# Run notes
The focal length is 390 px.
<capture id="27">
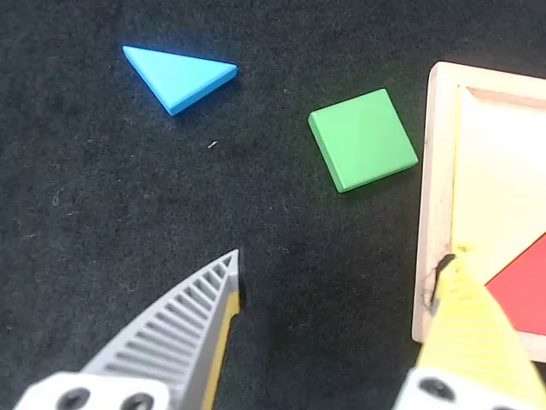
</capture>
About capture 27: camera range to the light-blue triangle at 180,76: 6.4 in
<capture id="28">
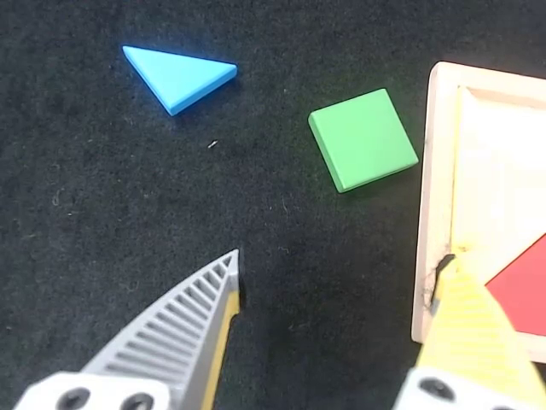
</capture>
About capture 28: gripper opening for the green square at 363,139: 1.4 in
